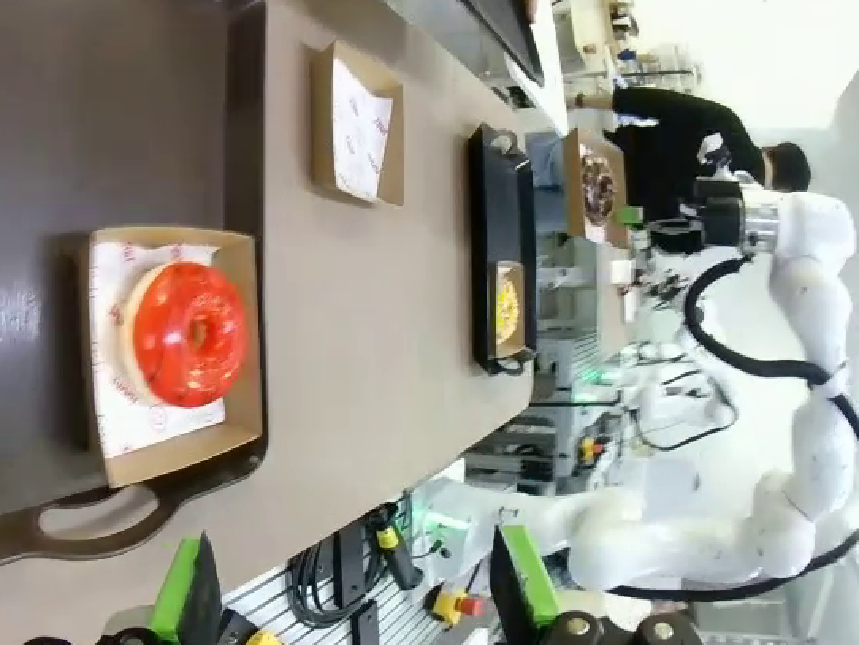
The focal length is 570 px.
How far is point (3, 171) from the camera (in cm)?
26.1
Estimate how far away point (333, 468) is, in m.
0.550
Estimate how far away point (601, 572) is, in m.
0.855
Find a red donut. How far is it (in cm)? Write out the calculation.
Position in the image: (186, 333)
Edge pixels: (190, 262), (190, 408)
Apparent size = 408 - 262 = 146 px
True size ≈ 9.1 cm
Depth = focal length * true size / apparent size = 570 * 9.1 / 146 = 35.5 cm
